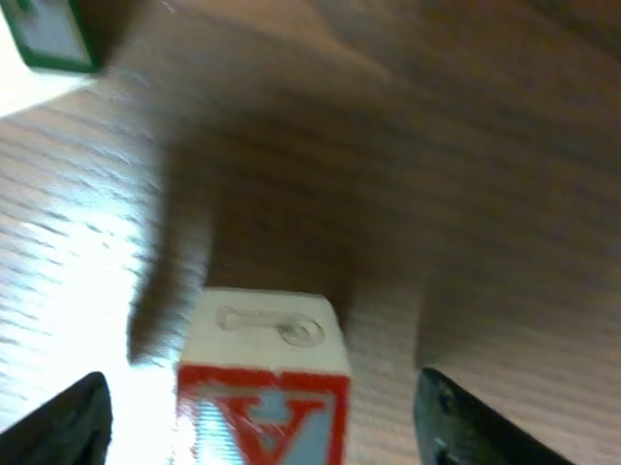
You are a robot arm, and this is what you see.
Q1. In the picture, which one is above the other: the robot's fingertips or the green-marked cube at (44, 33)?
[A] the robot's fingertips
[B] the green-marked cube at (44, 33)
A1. B

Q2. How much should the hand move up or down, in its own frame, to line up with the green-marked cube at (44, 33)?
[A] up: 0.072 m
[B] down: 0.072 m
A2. A

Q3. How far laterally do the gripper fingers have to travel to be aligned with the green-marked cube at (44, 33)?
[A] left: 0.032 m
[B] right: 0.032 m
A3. A

